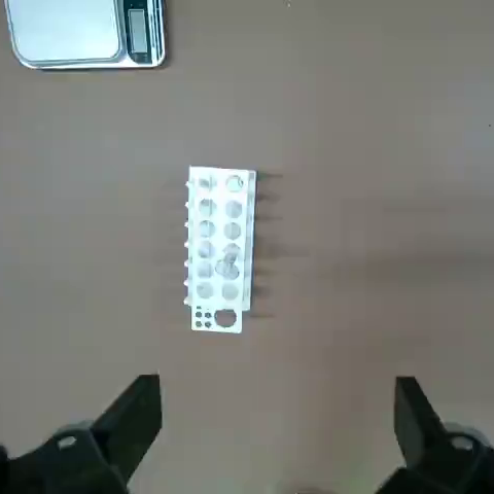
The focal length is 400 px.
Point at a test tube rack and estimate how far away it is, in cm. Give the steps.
Position in the image: (218, 247)
Opposite edges: (215, 331), (222, 168)
Apparent size = sqrt((222 - 215)^2 + (331 - 168)^2) = 163 px
Real size: about 22.3 cm
Distance = focal length * real size / apparent size = 400 * 22.3 / 163 = 54.7 cm
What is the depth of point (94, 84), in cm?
58.0
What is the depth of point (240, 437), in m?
0.697
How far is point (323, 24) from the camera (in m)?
0.564
